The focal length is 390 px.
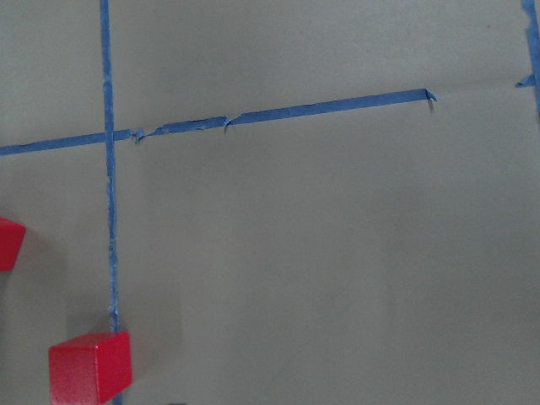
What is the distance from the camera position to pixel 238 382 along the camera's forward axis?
0.353 metres

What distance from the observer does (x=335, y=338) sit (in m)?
0.340

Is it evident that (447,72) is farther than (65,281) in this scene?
No

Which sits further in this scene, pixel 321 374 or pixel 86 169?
pixel 86 169

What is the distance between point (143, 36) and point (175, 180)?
156 mm

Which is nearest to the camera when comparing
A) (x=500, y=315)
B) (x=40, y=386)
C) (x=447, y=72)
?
(x=500, y=315)

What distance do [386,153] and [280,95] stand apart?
0.367 ft

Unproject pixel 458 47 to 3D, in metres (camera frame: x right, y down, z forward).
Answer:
(0.164, -0.134, 0.340)

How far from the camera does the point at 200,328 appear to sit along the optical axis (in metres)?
0.364

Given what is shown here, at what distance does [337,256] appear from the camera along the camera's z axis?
1.134 feet

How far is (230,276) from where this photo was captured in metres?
0.363

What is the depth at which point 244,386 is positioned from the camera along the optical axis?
35.2 centimetres

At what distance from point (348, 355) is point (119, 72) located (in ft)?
1.160

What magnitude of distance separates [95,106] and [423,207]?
1.106ft

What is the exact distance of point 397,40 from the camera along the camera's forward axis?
35.1 centimetres

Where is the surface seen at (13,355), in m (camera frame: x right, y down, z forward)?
(-0.266, 0.159, 0.400)

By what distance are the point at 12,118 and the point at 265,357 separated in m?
0.368

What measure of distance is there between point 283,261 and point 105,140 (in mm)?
220

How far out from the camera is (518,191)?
32.2cm

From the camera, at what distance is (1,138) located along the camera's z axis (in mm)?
425

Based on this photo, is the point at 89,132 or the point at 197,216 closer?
the point at 197,216

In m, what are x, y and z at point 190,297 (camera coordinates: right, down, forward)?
(-0.076, 0.091, 0.369)

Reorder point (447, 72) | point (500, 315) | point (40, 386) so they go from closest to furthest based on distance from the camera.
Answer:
point (500, 315)
point (447, 72)
point (40, 386)
